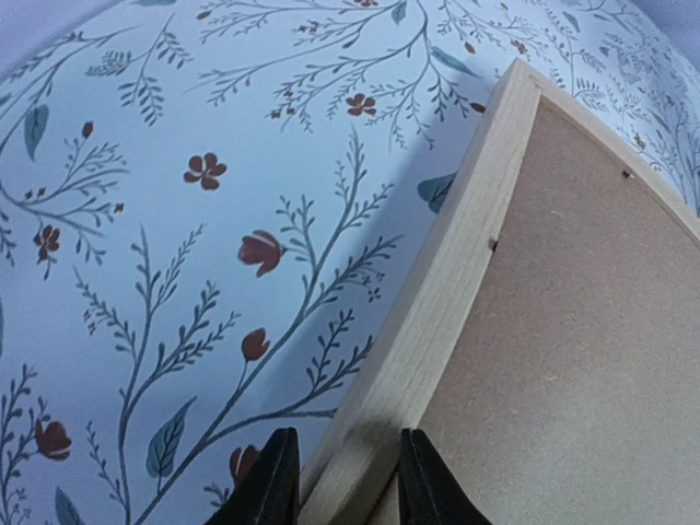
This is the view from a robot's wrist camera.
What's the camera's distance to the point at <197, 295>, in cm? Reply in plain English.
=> The depth of the point at <197, 295> is 12 centimeters.
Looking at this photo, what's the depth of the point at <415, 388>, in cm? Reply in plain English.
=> The z-distance from the camera to the point at <415, 388> is 10 centimeters.
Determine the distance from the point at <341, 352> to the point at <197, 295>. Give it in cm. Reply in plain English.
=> The direct distance between the point at <341, 352> and the point at <197, 295> works out to 5 centimeters.
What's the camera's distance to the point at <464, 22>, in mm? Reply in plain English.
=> The estimated depth of the point at <464, 22> from the camera is 198 millimeters.
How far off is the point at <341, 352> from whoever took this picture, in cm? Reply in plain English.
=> The estimated depth of the point at <341, 352> from the camera is 12 centimeters.
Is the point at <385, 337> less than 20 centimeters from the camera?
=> yes
